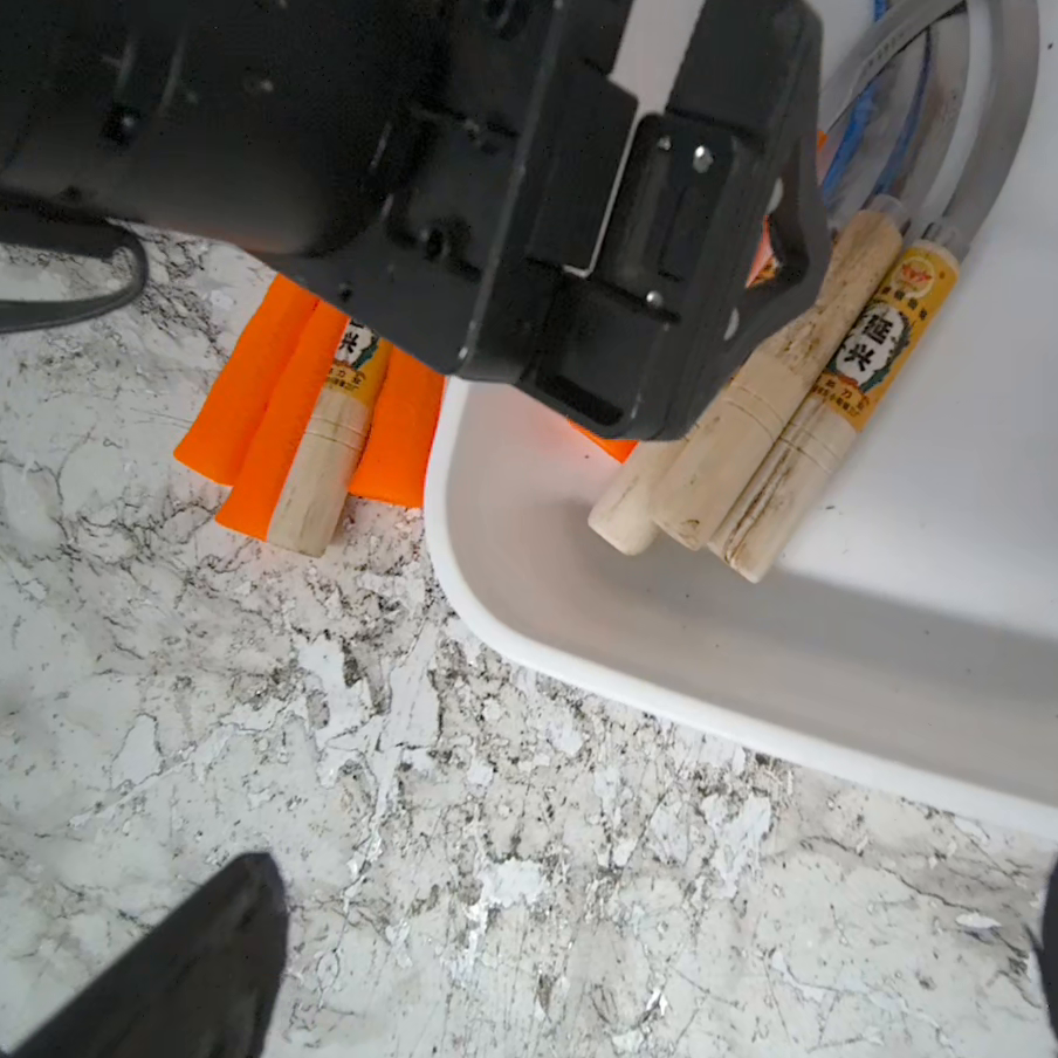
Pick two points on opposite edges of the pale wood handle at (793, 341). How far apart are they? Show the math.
Real size ~ 12.8 cm
Edge pixels: (669, 534), (878, 211)
Size in pixels = sqrt((878 - 669)**2 + (534 - 211)**2) = 385 px
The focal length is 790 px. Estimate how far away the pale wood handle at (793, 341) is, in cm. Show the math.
Depth = focal length * real size / size in pixels = 790 * 12.8 / 385 = 26.3 cm
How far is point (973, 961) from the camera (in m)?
0.25
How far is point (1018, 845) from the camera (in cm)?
25.4
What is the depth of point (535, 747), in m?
0.30
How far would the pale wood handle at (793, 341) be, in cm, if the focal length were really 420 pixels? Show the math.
Depth = focal length * real size / size in pixels = 420 * 12.8 / 385 = 14.0 cm
